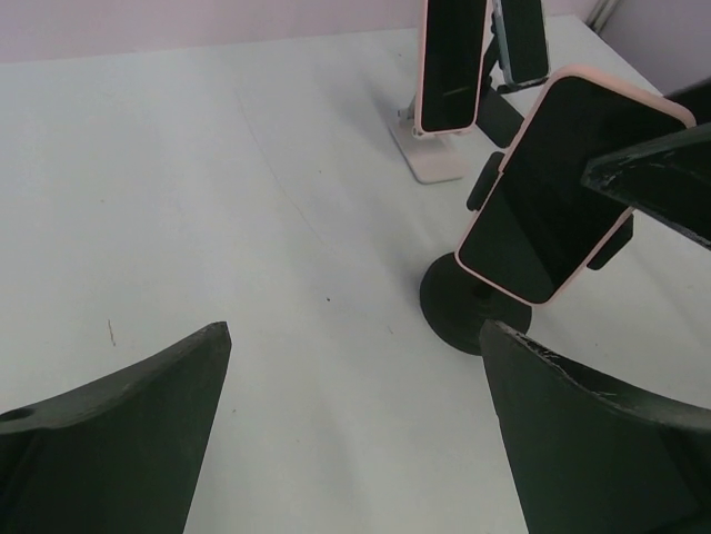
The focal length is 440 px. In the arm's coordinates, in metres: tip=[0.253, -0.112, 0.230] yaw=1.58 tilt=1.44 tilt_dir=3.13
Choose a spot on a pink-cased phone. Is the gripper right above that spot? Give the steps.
Pink-cased phone: at (589, 72)
Going straight down, the gripper lands at: (313, 445)
Offset right in the picture ≈ 0.111 m
Offset up in the picture ≈ 0.127 m
Picture right, in the arm's axes = (cos(yaw), sin(yaw)) = (cos(1.58), sin(1.58)) = (-0.009, 1.000)
Picture up, in the arm's axes = (-sin(yaw), cos(yaw)) = (-1.000, -0.009)
Move = offset right * picture right + offset up * picture up = 0.111 * (-0.009, 1.000) + 0.127 * (-1.000, -0.009) = (-0.128, 0.110) m
New position = tip + move = (0.253, -0.112) + (-0.128, 0.110) = (0.125, -0.002) m
Length of the move = sqrt((-0.128)^2 + 0.110^2) = 0.169 m
Lined up (within 0.02 m)? 0.169 >= 0.02, so no
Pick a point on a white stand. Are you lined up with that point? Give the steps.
White stand: at (433, 158)
Going straight down, the gripper lands at: (313, 445)
Offset right in the picture ≈ 0.130 m
Offset up in the picture ≈ 0.332 m
Picture right, in the arm's axes = (cos(yaw), sin(yaw)) = (cos(1.58), sin(1.58)) = (-0.009, 1.000)
Picture up, in the arm's axes = (-sin(yaw), cos(yaw)) = (-1.000, -0.009)
Move = offset right * picture right + offset up * picture up = 0.130 * (-0.009, 1.000) + 0.332 * (-1.000, -0.009) = (-0.333, 0.127) m
New position = tip + move = (0.253, -0.112) + (-0.333, 0.127) = (-0.080, 0.015) m
Length of the move = sqrt((-0.333)^2 + 0.127^2) = 0.356 m
Lined up (within 0.02 m)? 0.356 >= 0.02, so no
